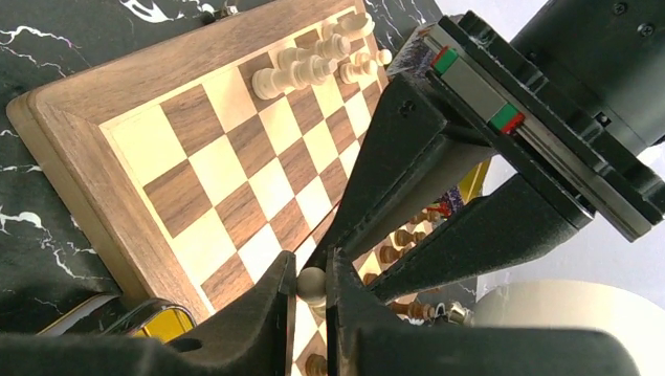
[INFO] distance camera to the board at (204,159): 24.4 centimeters
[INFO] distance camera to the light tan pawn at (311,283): 13.7 centimeters
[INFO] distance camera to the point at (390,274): 14.0 centimeters
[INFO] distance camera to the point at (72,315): 19.7 centimeters
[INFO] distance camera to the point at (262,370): 6.3 centimeters
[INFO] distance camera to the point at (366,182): 14.5 centimeters
